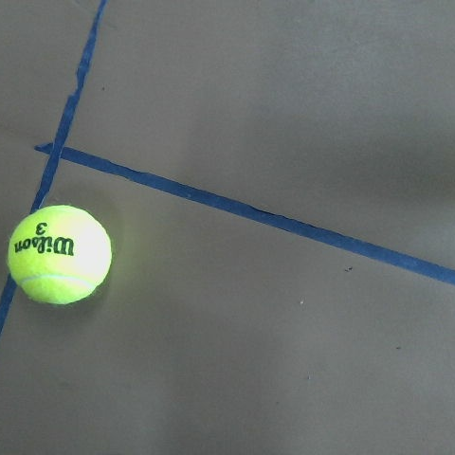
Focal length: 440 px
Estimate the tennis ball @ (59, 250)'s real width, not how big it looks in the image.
65mm

